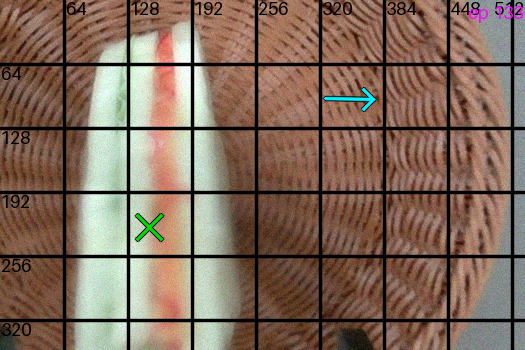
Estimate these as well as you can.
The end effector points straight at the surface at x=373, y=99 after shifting 9 centimetres to the right and 6 centimetres up.
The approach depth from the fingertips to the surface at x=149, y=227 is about 3 centimetres.
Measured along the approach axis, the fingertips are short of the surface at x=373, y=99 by 12 centimetres.
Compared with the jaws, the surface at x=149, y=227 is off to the left.
